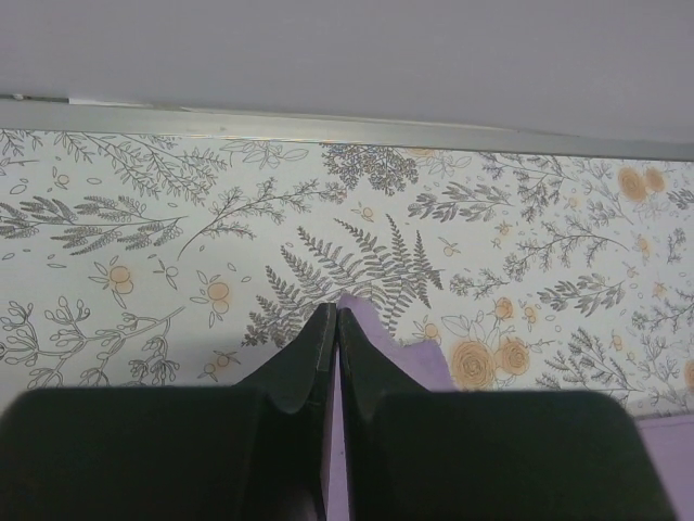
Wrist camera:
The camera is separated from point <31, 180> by 9.8 inches.
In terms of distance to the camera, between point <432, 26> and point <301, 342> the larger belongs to point <432, 26>.
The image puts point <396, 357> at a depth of 11.7 inches.
